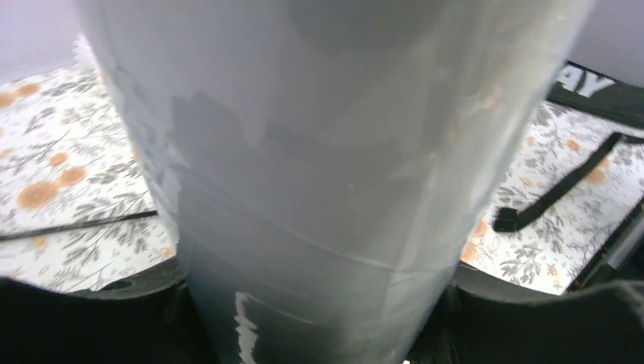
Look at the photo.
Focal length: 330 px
For this image, determine the depth of the surface at 507,221. Give it in inches. Just the number.
Answer:
16.1
Given the surface at 285,246 and the surface at 159,247, return the one farther from the camera.
Answer:
surface at 159,247
Let me check the distance from the surface at 159,247 to the surface at 107,214. Give it in inches. Just the number.
Answer:
3.2
What's the camera depth reading for the surface at 606,167 in inches? Just the number.
Answer:
19.1
What's the z-distance of the surface at 328,335 from the camera in inches? Just the number.
Answer:
2.9
Need depth of the surface at 615,123 from the camera. Give it in inches. Just the number.
Answer:
21.4
Give me the range from the camera to the surface at 107,214. Give it in inches. Just the number.
Answer:
15.0
